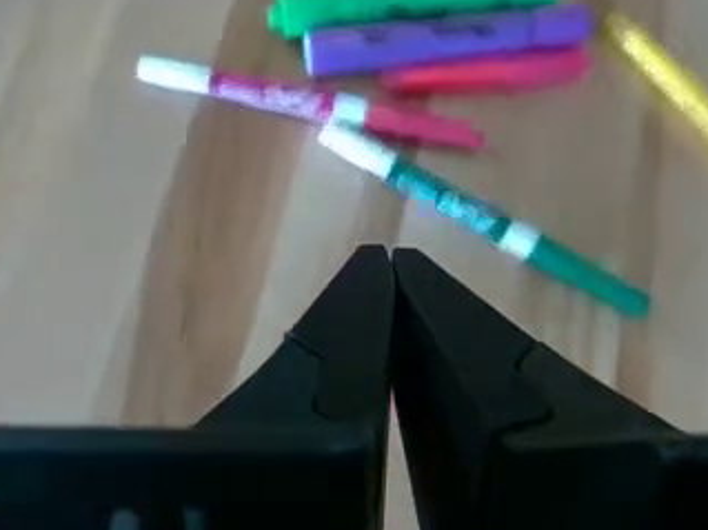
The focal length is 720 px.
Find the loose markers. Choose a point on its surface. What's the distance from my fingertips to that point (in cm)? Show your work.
Where the fingertips would meet: pixel (400, 287), depth: about 11.0 cm
Loose markers: pixel (442, 76), depth: about 28.4 cm
Ahead = object depth - fingertip depth = 28.4 - 11.0 = 17.4 cm
Right of the fingertips: about 3.3 cm
Down from the fingertips: about -5.3 cm
Straight-line distance = sqrt(ahead^2 + right^2 + down^2) = sqrt(17.4^2 + 3.3^2 + (-5.3)^2) = 18.5 cm
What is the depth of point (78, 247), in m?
0.256
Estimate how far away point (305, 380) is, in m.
0.065
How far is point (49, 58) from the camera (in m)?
0.281
